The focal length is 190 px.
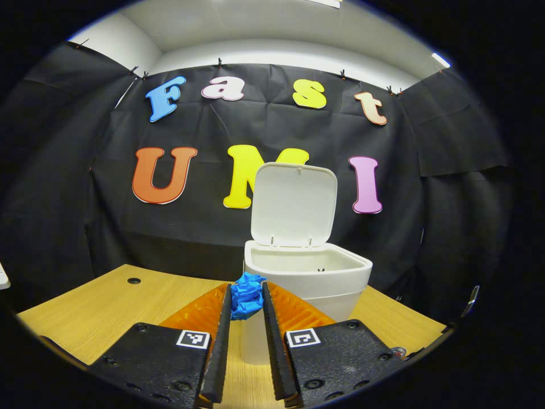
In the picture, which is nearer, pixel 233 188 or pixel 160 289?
pixel 160 289

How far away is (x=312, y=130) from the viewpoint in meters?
0.732

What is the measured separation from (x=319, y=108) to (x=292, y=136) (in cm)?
24.0

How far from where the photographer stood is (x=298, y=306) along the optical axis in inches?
4.03

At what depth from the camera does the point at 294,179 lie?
0.370 m

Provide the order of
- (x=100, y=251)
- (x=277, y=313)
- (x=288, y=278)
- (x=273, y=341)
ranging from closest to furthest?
(x=273, y=341), (x=277, y=313), (x=288, y=278), (x=100, y=251)

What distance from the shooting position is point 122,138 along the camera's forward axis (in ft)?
1.885

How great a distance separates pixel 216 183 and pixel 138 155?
1.300ft

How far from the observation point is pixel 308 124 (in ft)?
2.385

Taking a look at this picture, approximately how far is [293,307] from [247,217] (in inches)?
22.84

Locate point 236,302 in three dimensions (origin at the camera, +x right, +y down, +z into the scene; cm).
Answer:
(-2.6, 8.7, 12.1)

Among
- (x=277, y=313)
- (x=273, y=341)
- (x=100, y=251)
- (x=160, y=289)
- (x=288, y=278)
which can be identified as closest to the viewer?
(x=273, y=341)

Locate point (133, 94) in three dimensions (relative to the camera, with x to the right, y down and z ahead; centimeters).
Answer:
(-71.8, -70.1, 58.3)

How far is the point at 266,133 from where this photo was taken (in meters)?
0.700

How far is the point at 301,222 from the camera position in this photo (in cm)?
38.5

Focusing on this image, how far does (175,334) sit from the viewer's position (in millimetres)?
54

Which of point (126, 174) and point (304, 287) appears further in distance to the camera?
point (126, 174)

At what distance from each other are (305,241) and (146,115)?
3.003 ft

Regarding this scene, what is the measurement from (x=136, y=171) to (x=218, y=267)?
1.888 ft

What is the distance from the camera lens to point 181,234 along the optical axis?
0.620m

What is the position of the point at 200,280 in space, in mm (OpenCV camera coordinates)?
(-269, 335, 598)

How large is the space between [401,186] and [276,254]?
0.759 metres

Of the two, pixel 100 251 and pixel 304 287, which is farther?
pixel 100 251
